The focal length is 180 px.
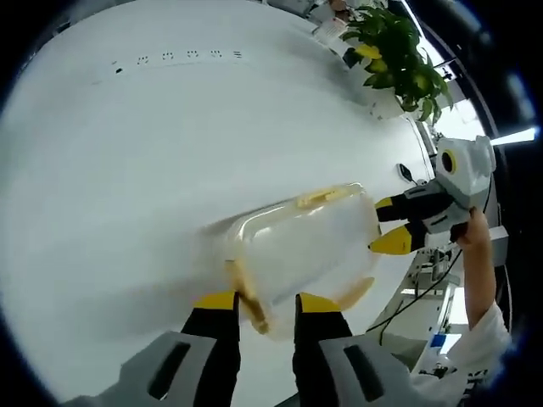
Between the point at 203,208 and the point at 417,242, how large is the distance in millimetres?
229

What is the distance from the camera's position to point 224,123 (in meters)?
0.203

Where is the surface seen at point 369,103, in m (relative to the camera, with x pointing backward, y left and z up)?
(-0.386, -0.290, 0.304)

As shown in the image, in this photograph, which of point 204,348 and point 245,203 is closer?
point 204,348

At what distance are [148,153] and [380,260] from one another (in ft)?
1.440

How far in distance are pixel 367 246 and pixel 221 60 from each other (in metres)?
0.356

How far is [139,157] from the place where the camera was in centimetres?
15.0

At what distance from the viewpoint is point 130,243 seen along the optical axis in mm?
134

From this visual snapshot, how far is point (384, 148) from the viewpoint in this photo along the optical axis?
42.3 centimetres

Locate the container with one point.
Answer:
[301, 246]

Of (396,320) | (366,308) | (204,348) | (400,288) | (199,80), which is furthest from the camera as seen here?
(400,288)

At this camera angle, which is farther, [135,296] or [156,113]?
[156,113]

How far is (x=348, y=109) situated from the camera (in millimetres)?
360

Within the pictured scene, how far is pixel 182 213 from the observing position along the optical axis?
0.544 feet

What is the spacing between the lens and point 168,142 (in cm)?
16.7

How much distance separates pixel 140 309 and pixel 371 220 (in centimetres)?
27.5

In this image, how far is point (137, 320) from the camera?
12.0cm

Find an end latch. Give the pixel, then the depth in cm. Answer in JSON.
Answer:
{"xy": [248, 297], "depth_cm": 10.8}

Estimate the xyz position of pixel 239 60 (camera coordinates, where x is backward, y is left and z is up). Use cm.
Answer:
(-23.6, 5.1, 26.9)
